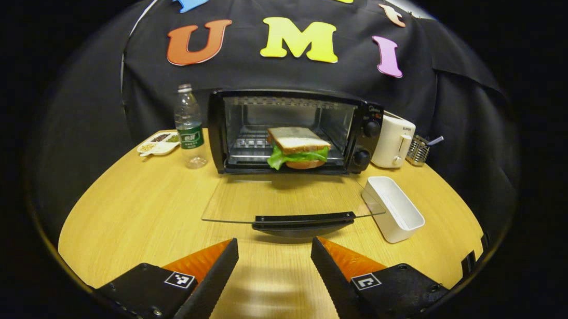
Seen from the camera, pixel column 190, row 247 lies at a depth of 17.1 centimeters.
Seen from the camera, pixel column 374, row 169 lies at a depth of 42.0 centimeters.
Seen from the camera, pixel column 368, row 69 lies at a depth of 63.1 centimeters.
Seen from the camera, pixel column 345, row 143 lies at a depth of 33.4 centimeters.
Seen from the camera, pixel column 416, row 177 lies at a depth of 40.0 centimeters.
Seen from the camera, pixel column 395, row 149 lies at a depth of 38.5 centimeters.
